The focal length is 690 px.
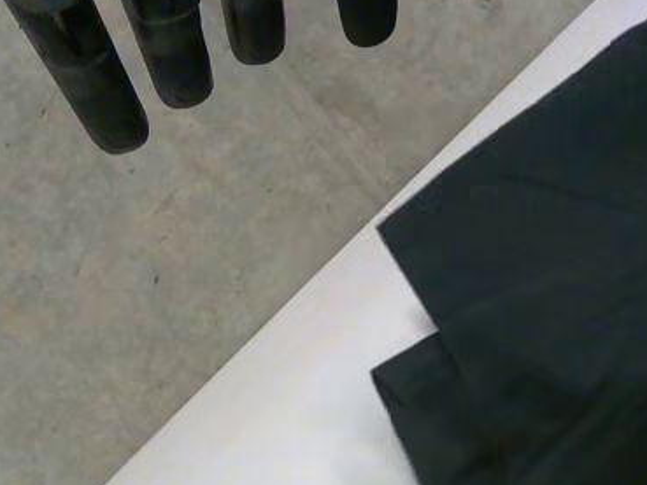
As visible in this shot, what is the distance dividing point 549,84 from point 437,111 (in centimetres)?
11.0

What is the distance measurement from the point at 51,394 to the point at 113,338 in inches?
2.78

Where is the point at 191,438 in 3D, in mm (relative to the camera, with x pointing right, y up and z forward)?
(-107, -162, 566)

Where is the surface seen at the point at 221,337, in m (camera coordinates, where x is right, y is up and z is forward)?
(-0.094, -0.089, 0.647)

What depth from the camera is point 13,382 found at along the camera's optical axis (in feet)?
1.984

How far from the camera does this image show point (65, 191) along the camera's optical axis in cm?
60.4

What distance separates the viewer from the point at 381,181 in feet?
2.224

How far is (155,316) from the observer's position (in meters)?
0.632

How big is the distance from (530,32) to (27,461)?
0.631m

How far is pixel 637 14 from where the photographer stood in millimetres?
627

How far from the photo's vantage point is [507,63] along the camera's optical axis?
0.703 m

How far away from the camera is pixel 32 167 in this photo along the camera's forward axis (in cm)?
59.6

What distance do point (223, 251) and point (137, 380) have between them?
141mm

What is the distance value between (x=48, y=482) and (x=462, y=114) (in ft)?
1.705

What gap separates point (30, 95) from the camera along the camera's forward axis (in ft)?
1.943

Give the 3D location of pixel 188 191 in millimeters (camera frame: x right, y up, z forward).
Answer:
(-118, 44, 631)

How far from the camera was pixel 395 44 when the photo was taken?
669 mm

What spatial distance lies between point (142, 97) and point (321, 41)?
16.8 cm
